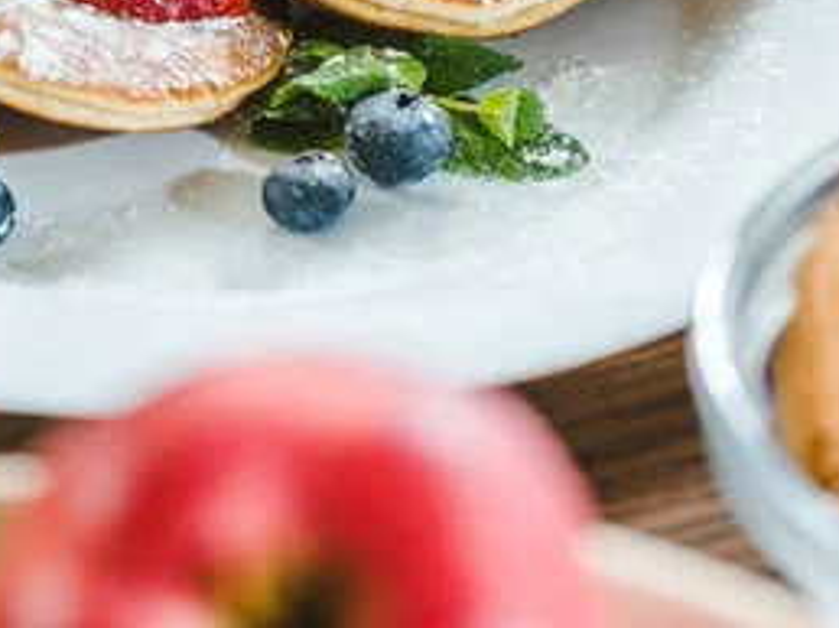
> Range to the white plate, in cm?
The depth is 70.5 centimeters.
> Where along the depth axis is the green mint sprig seen at (430,73), counting from the camera, in cm?
73.0 centimeters, roughly.
> Estimate the camera's range to the point at (209,268). (in cm)
Estimated at 68.8 centimeters.
> From the camera, how far is the point at (463,154), in cm?
Roughly 70.7 centimeters from the viewpoint.
> How far is the point at (95,314) from where the picture was taken, in cm?
That's 64.4 centimeters.
